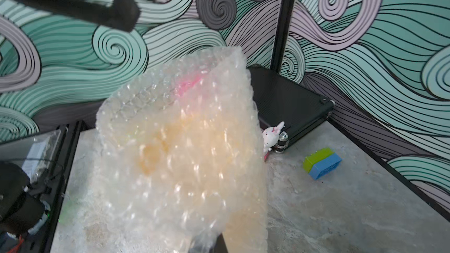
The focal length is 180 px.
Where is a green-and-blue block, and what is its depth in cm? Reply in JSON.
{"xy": [328, 164], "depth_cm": 38.6}
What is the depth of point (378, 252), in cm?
29.6
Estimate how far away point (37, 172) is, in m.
0.45
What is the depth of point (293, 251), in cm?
30.3
